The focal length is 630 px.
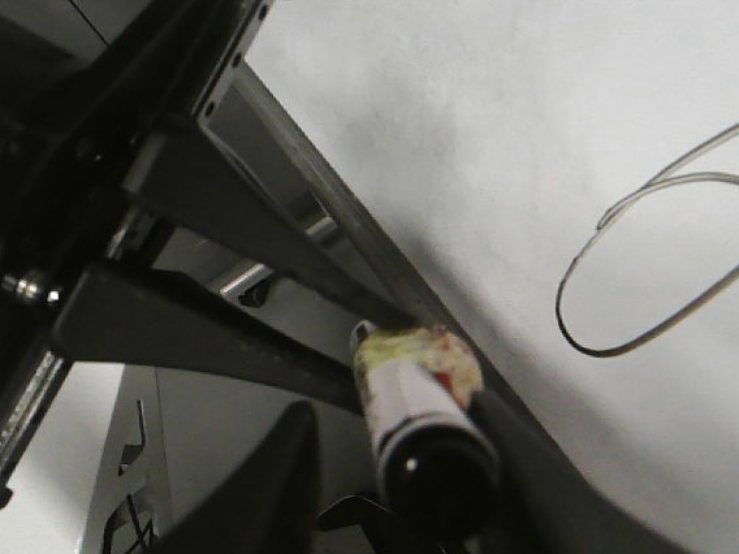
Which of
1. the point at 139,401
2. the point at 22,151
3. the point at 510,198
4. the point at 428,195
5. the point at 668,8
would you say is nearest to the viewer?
the point at 22,151

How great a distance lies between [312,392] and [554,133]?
5.00 inches

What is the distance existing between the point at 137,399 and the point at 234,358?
0.407m

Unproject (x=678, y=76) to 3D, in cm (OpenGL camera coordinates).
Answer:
(9.1, 5.9, -18.5)

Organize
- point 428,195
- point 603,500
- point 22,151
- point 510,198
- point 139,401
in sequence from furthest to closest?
point 139,401 > point 428,195 > point 510,198 > point 22,151 > point 603,500

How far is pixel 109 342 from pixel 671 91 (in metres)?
0.170

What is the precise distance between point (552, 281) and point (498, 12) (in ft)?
0.339

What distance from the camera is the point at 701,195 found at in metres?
0.184

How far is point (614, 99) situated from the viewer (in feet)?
0.667

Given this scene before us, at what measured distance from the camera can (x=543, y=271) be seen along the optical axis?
23.6cm

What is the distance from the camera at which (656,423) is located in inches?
8.03

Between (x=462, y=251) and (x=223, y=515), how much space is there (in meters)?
0.206

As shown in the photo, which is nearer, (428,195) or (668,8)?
(668,8)

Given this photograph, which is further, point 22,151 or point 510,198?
point 510,198

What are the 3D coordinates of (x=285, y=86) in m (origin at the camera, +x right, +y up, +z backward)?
(-0.050, 0.113, -0.380)

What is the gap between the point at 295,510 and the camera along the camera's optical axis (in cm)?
10.5

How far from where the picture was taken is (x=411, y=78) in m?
0.286

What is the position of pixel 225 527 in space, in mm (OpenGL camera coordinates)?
(-16, -29, -74)

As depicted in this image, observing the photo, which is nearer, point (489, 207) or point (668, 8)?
point (668, 8)

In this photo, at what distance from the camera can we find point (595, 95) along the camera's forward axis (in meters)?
0.209

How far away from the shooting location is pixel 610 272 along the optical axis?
212mm

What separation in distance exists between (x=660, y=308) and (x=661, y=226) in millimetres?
26

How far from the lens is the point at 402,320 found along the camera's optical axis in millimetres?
152
